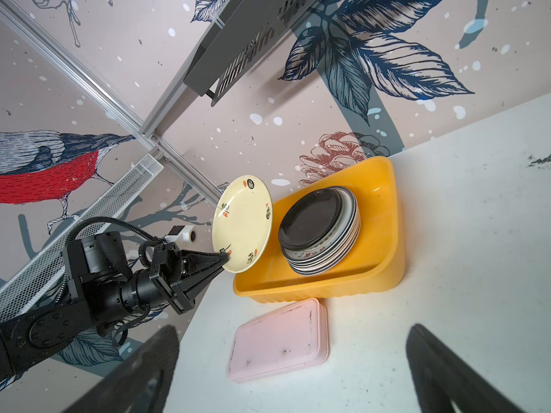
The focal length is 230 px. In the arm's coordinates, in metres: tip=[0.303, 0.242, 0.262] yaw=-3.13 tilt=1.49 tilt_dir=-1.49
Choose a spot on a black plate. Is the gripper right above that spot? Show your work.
Black plate: at (311, 217)
Going straight down, the gripper lands: below the image
Error right in the image ≈ -0.083 m
Error up in the image ≈ 0.335 m
Image right, in the arm's axes = (cos(yaw), sin(yaw)) = (cos(-3.13), sin(-3.13)) = (-1.000, -0.012)
Image up, in the arm's axes = (-sin(yaw), cos(yaw)) = (0.012, -1.000)
Move = error right · image right + error up · image up = -0.083 · (-1.000, -0.012) + 0.335 · (0.012, -1.000) = (0.087, -0.334) m
Target = tip + move = (0.303, 0.242) + (0.087, -0.334) = (0.390, -0.092) m
Length of the move = √(0.087² + (-0.334)²) = 0.345 m
Lined up (within 0.02 m)? 0.345 ≥ 0.02, so no
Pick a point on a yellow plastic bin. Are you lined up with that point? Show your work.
Yellow plastic bin: at (382, 273)
Going straight down, the gripper lands: below the image
Error right in the image ≈ 0.008 m
Error up in the image ≈ 0.150 m
Image right, in the arm's axes = (cos(yaw), sin(yaw)) = (cos(-3.13), sin(-3.13)) = (-1.000, -0.012)
Image up, in the arm's axes = (-sin(yaw), cos(yaw)) = (0.012, -1.000)
Move = error right · image right + error up · image up = 0.008 · (-1.000, -0.012) + 0.150 · (0.012, -1.000) = (-0.006, -0.150) m
Target = tip + move = (0.303, 0.242) + (-0.006, -0.150) = (0.297, 0.092) m
Length of the move = √((-0.006)² + (-0.150)²) = 0.150 m
Lined up (within 0.02 m)? 0.150 ≥ 0.02, so no
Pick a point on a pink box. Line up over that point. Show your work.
Pink box: at (281, 343)
Going straight down, the gripper lands: below the image
Error right in the image ≈ -0.187 m
Error up in the image ≈ 0.146 m
Image right, in the arm's axes = (cos(yaw), sin(yaw)) = (cos(-3.13), sin(-3.13)) = (-1.000, -0.012)
Image up, in the arm's axes = (-sin(yaw), cos(yaw)) = (0.012, -1.000)
Move = error right · image right + error up · image up = -0.187 · (-1.000, -0.012) + 0.146 · (0.012, -1.000) = (0.189, -0.144) m
Target = tip + move = (0.303, 0.242) + (0.189, -0.144) = (0.492, 0.098) m
Length of the move = √(0.189² + (-0.144)²) = 0.238 m
Lined up already (within 0.02 m)? 0.238 ≥ 0.02, so no
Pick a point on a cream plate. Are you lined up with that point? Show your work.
Cream plate: at (244, 208)
Going straight down, the gripper lands: below the image
Error right in the image ≈ -0.144 m
Error up in the image ≈ 0.282 m
Image right, in the arm's axes = (cos(yaw), sin(yaw)) = (cos(-3.13), sin(-3.13)) = (-1.000, -0.012)
Image up, in the arm's axes = (-sin(yaw), cos(yaw)) = (0.012, -1.000)
Move = error right · image right + error up · image up = -0.144 · (-1.000, -0.012) + 0.282 · (0.012, -1.000) = (0.147, -0.280) m
Target = tip + move = (0.303, 0.242) + (0.147, -0.280) = (0.450, -0.038) m
Length of the move = √(0.147² + (-0.280)²) = 0.316 m
Lined up (within 0.02 m)? 0.316 ≥ 0.02, so no
